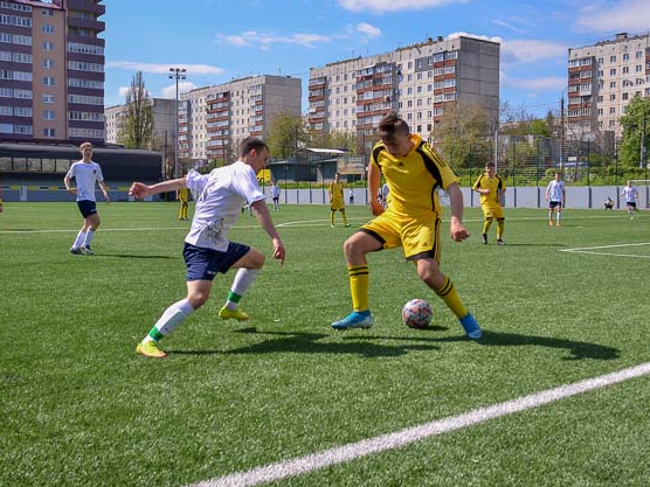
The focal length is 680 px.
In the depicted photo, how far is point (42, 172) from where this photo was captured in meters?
72.4

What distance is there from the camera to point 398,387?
14.5ft

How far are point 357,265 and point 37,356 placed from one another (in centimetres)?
276

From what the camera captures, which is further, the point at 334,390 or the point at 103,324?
the point at 103,324

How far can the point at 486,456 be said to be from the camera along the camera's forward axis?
3286mm

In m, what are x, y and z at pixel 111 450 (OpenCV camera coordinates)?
(-1.05, 1.02, 3.36)

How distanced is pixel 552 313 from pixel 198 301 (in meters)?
3.74

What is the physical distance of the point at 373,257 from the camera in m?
13.1

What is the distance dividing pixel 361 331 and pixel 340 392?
192cm

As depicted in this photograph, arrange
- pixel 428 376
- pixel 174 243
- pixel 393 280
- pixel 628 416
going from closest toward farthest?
1. pixel 628 416
2. pixel 428 376
3. pixel 393 280
4. pixel 174 243

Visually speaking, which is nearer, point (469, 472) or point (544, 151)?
point (469, 472)

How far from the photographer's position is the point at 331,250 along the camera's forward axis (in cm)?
1456

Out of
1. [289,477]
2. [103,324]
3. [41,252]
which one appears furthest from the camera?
[41,252]

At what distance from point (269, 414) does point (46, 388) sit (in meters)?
1.56

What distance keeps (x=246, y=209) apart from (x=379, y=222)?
39.3 metres

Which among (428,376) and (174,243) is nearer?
(428,376)

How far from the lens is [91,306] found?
293 inches

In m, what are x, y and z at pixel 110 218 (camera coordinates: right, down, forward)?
(-9.29, -1.06, 29.48)

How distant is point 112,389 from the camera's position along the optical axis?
438 centimetres

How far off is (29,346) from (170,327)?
1.22m

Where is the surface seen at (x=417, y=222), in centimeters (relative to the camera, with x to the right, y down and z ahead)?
(83, -19, 604)

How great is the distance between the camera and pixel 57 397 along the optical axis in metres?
4.19

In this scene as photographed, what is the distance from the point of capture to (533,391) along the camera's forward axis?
4.30 metres
